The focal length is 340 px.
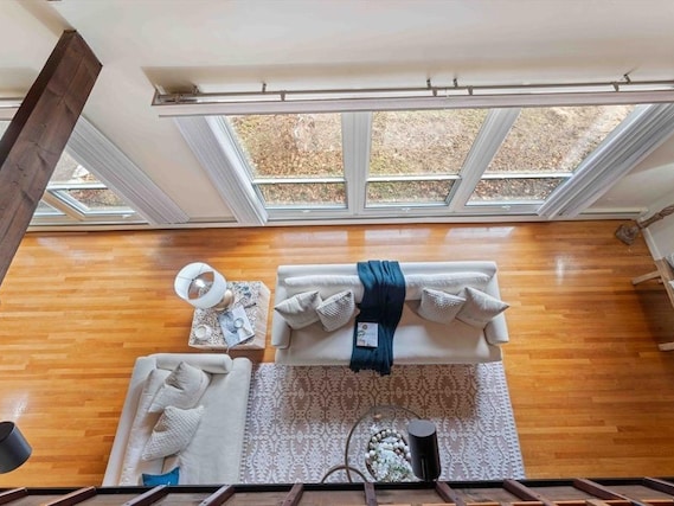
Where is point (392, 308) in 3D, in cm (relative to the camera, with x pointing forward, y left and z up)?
(236, -40, -39)

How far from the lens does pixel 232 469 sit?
2.07 metres

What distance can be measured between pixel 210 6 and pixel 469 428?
294 cm

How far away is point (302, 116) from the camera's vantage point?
90.5 inches

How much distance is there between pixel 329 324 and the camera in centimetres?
230

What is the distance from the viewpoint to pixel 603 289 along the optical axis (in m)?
2.88

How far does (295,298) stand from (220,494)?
1.15 meters

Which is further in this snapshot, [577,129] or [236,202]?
[236,202]

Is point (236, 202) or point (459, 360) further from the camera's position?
point (236, 202)

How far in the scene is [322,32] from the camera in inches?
63.4

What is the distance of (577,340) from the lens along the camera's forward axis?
8.79ft

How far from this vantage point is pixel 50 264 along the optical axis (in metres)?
3.35

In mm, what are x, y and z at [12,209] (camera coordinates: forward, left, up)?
(1410, 1303, 177)

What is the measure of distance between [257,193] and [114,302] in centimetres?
163

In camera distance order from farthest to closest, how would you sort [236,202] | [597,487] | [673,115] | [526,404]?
1. [236,202]
2. [526,404]
3. [673,115]
4. [597,487]

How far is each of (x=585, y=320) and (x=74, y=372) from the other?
4.27m

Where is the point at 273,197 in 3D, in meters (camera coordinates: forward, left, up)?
(3.17, 0.59, 0.52)

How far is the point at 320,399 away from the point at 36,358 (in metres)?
2.43

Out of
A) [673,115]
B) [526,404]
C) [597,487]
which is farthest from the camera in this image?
[526,404]

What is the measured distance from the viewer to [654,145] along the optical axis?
2.20 m

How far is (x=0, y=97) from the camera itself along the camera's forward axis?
1.92 meters

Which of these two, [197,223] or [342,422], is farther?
[197,223]

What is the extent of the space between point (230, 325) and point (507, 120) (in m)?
2.38
